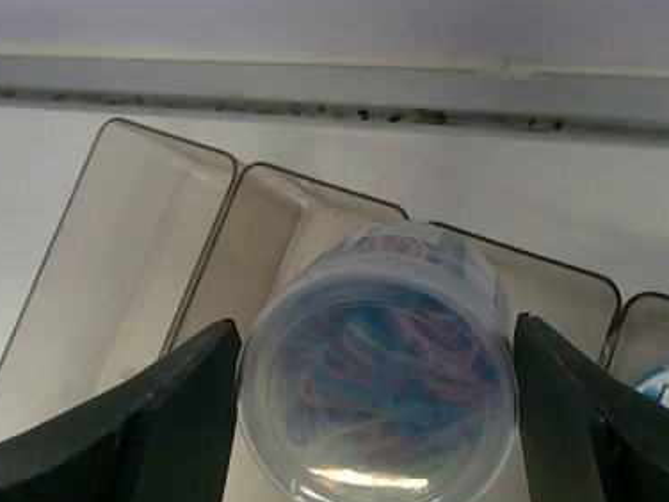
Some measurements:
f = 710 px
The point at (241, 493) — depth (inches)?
It's roughly 12.7 inches from the lens.
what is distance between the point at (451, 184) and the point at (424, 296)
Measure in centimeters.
Looks like 17.7 centimeters.
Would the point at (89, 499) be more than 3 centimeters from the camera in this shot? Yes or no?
Yes.
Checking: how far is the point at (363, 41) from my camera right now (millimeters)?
The depth is 343 millimeters.
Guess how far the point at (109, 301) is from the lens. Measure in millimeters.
Approximately 364 millimeters.
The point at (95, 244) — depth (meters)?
The camera is 0.340 meters from the point at (95, 244).
